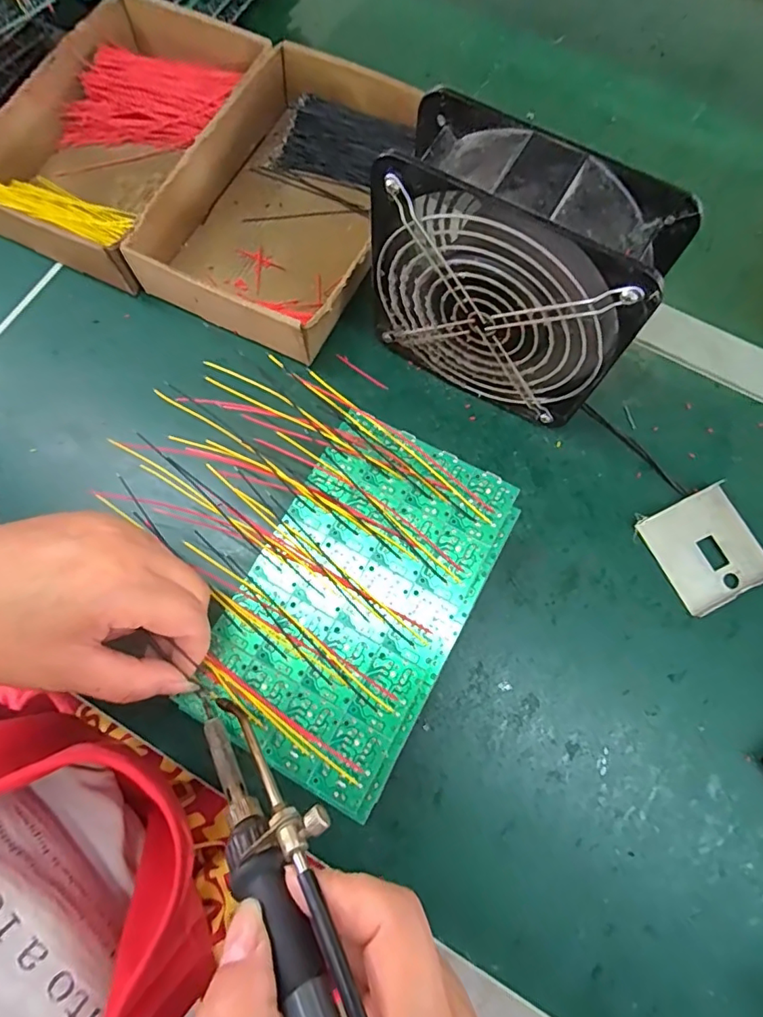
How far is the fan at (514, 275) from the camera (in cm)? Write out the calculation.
Endpoints: (369, 174), (661, 300)
Real size ≈ 19.0 cm
Apparent size = √((661 − 369)² + (300 − 174)²) = 318 px
Focal length ≈ 520 px
Distance from the camera = focal length × real size ÷ apparent size = 520 × 19.0 ÷ 318 = 31.1 cm
